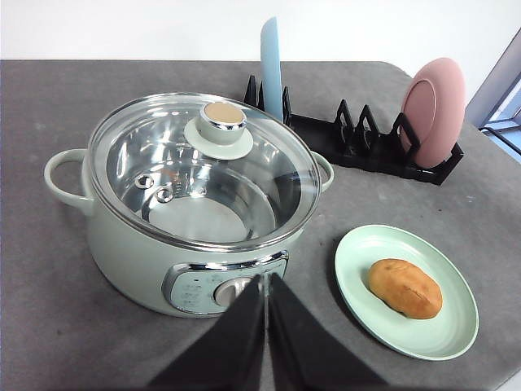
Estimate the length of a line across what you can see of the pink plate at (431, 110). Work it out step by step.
True span ≈ 18.8 cm
Edge pixels: (433, 60), (433, 166)
Span in the image = 166 - 60 = 106 px
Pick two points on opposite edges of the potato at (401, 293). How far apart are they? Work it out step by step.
True span ≈ 6.2 cm
Edge pixels: (390, 307), (420, 270)
Span in the image = √((420 - 390)² + (307 - 270)²) = 48 px
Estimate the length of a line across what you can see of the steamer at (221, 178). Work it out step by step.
True span ≈ 26.8 cm
Edge pixels: (94, 258), (293, 133)
Span in the image = √((293 - 94)² + (258 - 133)²) = 235 px
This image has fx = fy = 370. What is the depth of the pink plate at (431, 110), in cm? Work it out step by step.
Depth = focal length · true span / span in the image = 370 · 18.8 / 106 = 65.6 cm
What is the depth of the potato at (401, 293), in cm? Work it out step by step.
Depth = focal length · true span / span in the image = 370 · 6.2 / 48 = 47.8 cm
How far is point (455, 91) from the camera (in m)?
0.593
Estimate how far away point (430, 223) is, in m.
0.649
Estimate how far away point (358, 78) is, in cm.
103.2
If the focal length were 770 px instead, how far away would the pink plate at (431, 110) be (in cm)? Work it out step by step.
Depth = focal length · true span / span in the image = 770 · 18.8 / 106 = 136.6 cm
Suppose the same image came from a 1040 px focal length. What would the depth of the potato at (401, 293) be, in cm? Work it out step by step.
Depth = focal length · true span / span in the image = 1040 · 6.2 / 48 = 134.3 cm
